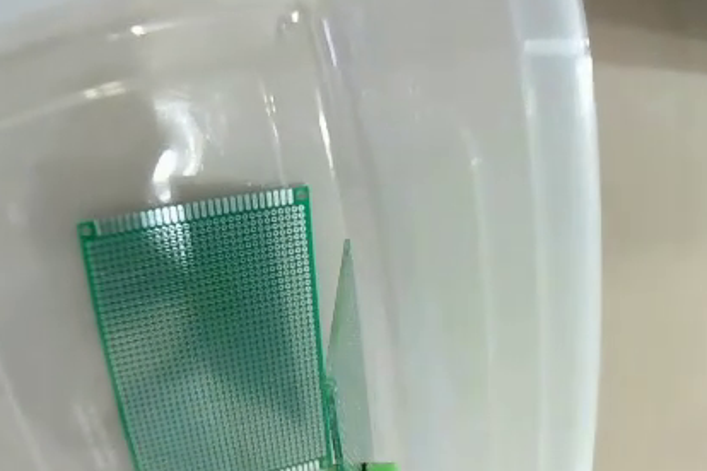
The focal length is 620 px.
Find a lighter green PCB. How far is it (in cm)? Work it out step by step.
Position in the image: (204, 285)
Opposite edges: (110, 369), (318, 329)
Apparent size = √((318 − 110)² + (369 − 329)²) = 212 px
Actual size ≈ 8.1 cm
Depth = focal length × actual size / apparent size = 620 × 8.1 / 212 = 23.7 cm
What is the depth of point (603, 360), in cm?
31.4
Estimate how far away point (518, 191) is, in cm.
15.6
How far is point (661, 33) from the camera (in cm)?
25.4
